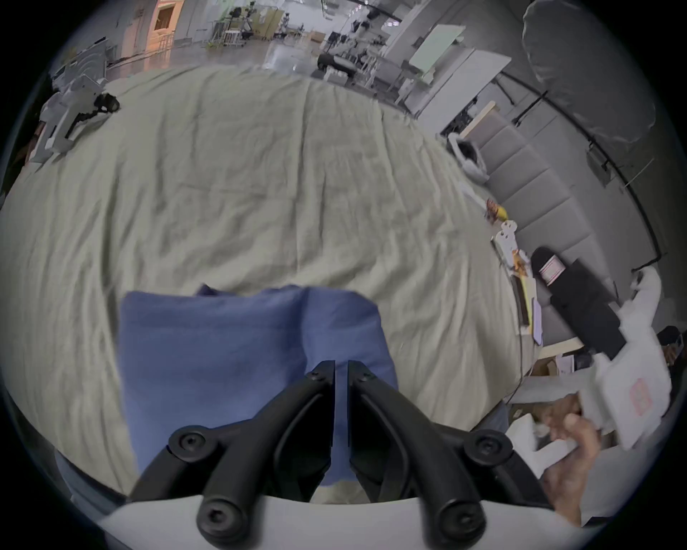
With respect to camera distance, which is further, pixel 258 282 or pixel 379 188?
pixel 379 188

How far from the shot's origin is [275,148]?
0.853 feet

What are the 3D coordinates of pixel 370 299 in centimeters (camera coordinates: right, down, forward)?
(3.0, 2.6, 22.4)

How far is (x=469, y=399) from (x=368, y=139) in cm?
54.9

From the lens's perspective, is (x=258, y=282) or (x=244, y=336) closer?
(x=244, y=336)

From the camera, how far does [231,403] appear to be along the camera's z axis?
0.415 ft

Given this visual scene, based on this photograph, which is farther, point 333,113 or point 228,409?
point 333,113

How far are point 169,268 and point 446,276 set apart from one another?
372mm

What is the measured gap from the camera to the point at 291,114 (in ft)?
1.073

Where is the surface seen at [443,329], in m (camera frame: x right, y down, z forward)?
(0.142, 0.077, 0.261)

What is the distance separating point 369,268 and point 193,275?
0.620 feet

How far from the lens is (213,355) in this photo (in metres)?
0.134

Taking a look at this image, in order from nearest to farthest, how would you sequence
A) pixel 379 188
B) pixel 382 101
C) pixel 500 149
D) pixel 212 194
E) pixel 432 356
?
pixel 212 194
pixel 432 356
pixel 379 188
pixel 500 149
pixel 382 101

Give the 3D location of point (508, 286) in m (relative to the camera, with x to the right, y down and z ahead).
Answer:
(0.457, 0.028, 0.442)

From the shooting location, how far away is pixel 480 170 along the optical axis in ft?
2.113

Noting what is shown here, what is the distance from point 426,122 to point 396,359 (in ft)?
10.932

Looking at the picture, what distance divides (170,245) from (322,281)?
16.1 cm

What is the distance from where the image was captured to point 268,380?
0.147 meters

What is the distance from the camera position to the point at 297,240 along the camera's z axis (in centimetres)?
21.3

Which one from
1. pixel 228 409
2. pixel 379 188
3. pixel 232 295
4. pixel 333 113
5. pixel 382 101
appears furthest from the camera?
pixel 382 101

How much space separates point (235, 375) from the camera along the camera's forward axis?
0.137 metres

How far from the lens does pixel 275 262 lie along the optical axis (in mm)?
193

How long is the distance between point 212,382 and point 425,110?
146.55 inches
